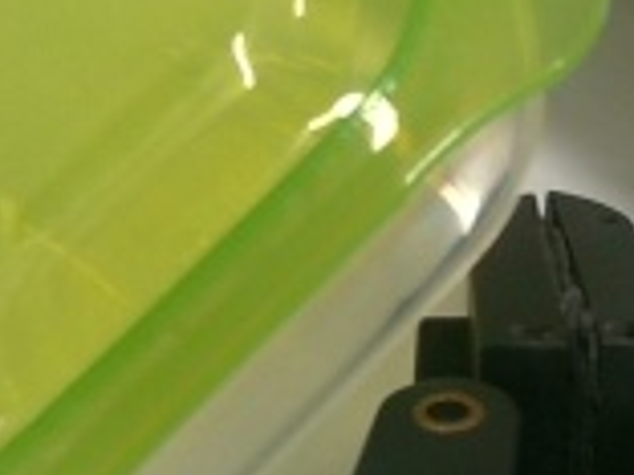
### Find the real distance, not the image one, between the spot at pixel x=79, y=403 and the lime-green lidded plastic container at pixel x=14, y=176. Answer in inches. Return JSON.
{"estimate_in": 2.0}

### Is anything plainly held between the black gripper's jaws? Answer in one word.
No

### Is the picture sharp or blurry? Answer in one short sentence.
The picture is rather blurry, with soft edges and little fine detail.

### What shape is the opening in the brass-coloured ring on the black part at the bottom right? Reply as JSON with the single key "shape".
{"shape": "round"}

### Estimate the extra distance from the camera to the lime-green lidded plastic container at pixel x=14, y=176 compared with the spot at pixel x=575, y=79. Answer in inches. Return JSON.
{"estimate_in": 1.4}

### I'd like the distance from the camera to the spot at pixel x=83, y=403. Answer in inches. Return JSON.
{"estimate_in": 4.3}

